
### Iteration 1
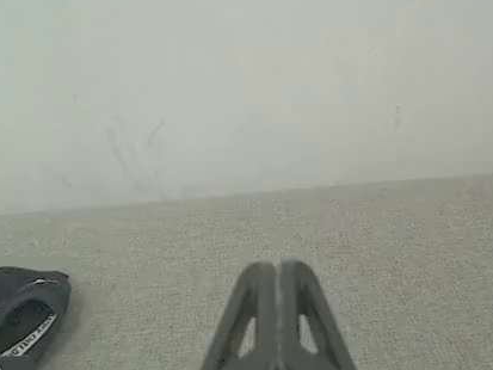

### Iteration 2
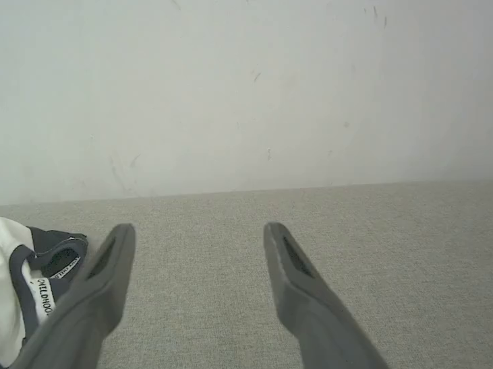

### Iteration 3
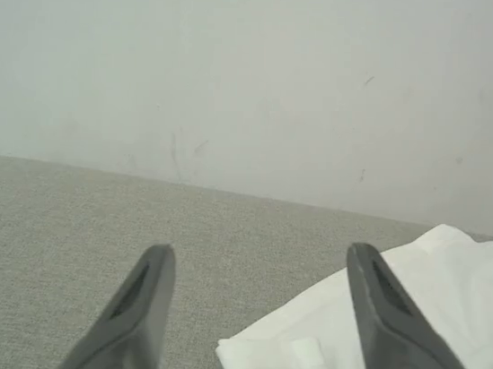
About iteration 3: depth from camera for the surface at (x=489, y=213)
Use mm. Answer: It's about 622 mm away.

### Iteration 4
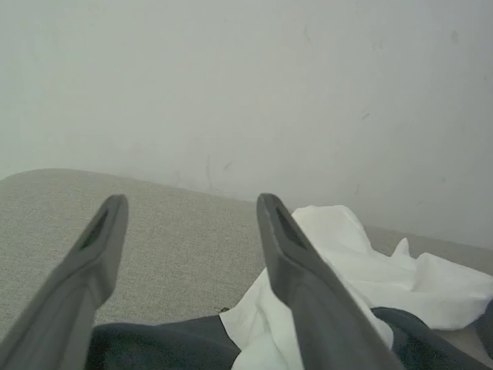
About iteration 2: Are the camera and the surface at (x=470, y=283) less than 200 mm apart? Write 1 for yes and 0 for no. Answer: 0
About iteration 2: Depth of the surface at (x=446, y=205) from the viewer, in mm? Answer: About 423 mm from the camera.

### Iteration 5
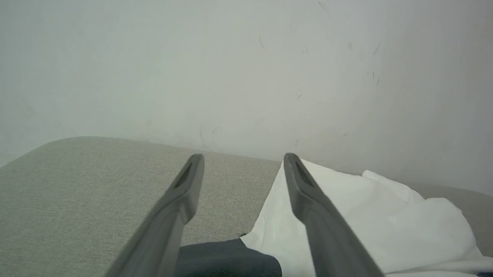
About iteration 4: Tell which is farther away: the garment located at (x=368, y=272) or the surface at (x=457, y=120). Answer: The more distant is the surface at (x=457, y=120).
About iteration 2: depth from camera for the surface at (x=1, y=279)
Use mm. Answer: Somewhere near 226 mm.
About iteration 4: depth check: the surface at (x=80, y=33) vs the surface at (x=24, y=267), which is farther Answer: The more distant is the surface at (x=80, y=33).
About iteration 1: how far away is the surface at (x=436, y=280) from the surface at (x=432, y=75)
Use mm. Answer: Roughly 258 mm in a straight line.
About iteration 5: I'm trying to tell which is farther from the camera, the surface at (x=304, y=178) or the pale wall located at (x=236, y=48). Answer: It would be the pale wall located at (x=236, y=48).
